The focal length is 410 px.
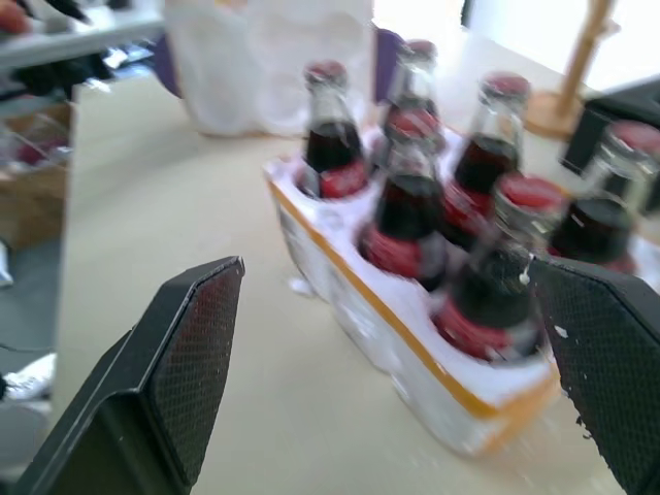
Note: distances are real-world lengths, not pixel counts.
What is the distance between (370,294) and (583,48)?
48.4 cm

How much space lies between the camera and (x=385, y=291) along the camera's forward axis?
23.9cm

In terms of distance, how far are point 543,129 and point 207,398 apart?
582mm

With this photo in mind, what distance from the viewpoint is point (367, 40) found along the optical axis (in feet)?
1.593

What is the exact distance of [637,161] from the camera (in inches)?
7.79

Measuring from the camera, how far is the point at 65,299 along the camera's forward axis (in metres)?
0.391

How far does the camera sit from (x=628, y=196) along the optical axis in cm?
21.1

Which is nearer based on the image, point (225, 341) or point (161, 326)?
point (161, 326)

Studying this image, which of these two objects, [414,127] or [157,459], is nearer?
[157,459]

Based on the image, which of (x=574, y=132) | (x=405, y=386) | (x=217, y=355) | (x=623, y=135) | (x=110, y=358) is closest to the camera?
(x=110, y=358)

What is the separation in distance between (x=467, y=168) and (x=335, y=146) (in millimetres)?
92

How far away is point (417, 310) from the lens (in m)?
0.231

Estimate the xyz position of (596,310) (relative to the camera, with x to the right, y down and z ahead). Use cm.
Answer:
(5.1, 1.2, 7.6)

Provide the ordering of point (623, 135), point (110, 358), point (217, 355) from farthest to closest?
point (623, 135) > point (217, 355) > point (110, 358)

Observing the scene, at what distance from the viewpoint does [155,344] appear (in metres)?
0.062

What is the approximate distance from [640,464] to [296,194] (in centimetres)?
26.1

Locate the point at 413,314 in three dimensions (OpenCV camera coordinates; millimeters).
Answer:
(49, 38, 229)

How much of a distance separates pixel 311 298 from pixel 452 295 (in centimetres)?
16.3

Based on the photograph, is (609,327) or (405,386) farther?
(405,386)

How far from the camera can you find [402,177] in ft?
0.764

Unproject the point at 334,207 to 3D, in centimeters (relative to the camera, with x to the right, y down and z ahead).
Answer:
(0.7, -2.8, 29.2)

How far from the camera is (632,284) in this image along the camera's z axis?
7.5 centimetres

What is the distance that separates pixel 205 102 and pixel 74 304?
30.7 centimetres
